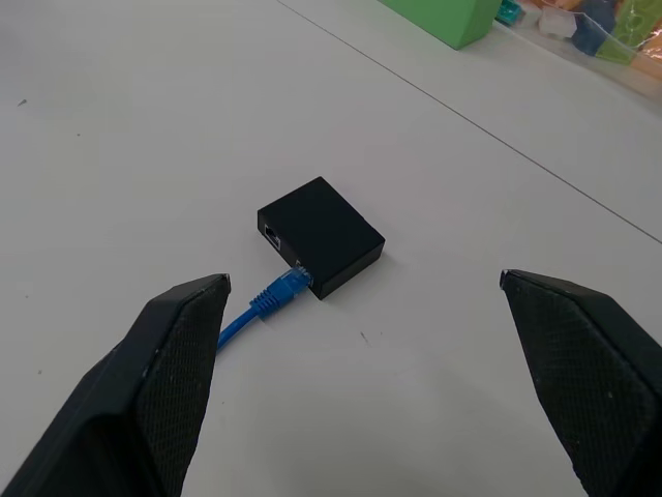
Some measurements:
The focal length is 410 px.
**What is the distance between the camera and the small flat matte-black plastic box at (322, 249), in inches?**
7.6 inches

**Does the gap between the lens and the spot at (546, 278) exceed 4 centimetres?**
yes

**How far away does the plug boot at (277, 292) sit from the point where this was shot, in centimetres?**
18.5 centimetres

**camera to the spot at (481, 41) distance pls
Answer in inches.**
14.6 inches

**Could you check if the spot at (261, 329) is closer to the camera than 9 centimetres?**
no

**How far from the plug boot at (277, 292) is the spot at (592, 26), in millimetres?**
386 millimetres

